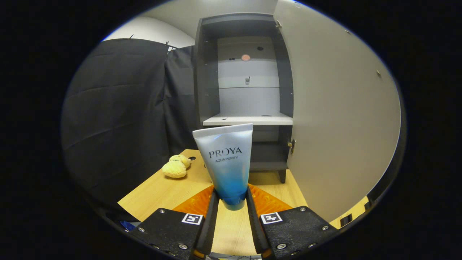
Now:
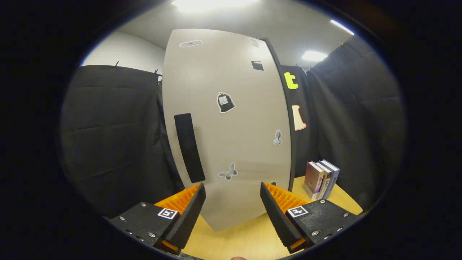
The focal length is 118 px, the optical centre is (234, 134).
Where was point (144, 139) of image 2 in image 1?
[146, 101]
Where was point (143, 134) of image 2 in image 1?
[146, 96]
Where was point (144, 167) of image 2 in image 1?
[142, 129]
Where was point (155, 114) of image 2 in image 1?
[162, 77]
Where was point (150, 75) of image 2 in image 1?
[161, 45]
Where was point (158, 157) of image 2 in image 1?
[158, 120]
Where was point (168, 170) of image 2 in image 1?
[167, 135]
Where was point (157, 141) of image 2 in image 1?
[159, 103]
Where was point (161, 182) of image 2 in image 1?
[157, 147]
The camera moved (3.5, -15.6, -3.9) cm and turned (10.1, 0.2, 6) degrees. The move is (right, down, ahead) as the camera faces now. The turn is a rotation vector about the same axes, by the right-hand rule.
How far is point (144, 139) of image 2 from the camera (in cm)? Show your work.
Same point in image 1: (146, 101)
Lens distortion: too large to triangulate
Depth by eye ~ 80.3 cm
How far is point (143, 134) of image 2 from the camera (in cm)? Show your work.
Same point in image 1: (146, 96)
Lens distortion: too large to triangulate
Depth by eye ~ 80.0 cm
